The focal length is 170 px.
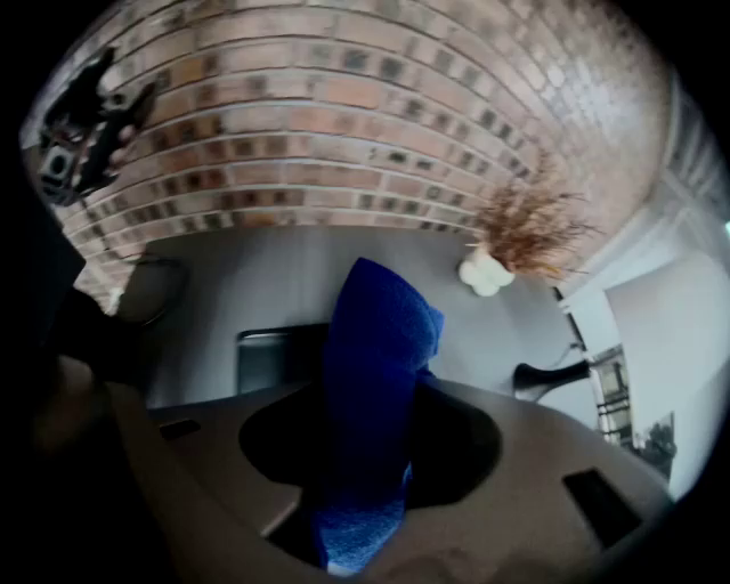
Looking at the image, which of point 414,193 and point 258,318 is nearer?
point 258,318

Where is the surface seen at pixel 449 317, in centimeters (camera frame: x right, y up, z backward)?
(15.3, -5.1, -29.2)

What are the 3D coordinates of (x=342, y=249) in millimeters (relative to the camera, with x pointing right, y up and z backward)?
(-43, 75, -316)

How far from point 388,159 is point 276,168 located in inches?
10.18

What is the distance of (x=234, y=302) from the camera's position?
0.213m

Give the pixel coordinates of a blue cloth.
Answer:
(371, 366)

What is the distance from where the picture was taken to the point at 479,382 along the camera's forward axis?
237 mm

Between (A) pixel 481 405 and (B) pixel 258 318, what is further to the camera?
(B) pixel 258 318

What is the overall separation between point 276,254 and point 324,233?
0.104m

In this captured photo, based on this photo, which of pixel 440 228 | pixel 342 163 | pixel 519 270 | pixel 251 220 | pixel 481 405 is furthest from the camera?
pixel 440 228

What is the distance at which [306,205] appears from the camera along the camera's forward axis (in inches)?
16.38

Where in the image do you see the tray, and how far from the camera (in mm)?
[275, 355], 193 mm

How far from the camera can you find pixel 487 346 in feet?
0.913

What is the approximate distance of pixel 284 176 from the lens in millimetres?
335

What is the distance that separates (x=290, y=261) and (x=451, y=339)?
301 mm

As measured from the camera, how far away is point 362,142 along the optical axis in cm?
30.6

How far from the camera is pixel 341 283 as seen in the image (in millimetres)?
276

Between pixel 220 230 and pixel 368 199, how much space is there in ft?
1.195

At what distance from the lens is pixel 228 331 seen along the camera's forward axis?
19.2 centimetres
